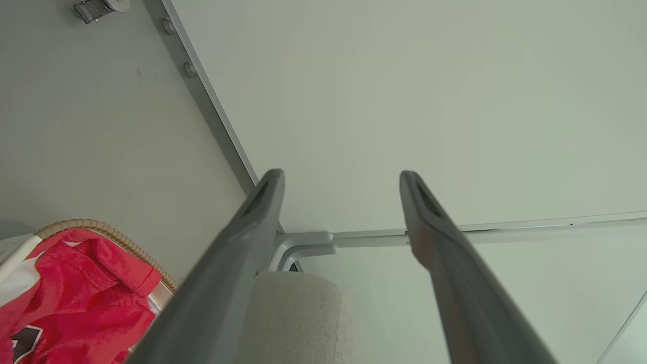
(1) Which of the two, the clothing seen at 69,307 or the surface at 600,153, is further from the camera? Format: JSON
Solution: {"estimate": "surface at 600,153"}
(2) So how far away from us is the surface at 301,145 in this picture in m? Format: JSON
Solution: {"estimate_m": 0.759}
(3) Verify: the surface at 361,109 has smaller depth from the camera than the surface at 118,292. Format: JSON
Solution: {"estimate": false}
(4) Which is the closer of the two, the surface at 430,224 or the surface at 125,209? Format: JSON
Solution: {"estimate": "surface at 430,224"}
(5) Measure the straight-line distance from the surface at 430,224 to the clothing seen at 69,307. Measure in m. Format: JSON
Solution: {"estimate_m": 0.441}
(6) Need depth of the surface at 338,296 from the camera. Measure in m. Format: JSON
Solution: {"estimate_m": 0.683}
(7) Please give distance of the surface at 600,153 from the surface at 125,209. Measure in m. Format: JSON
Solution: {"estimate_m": 1.035}
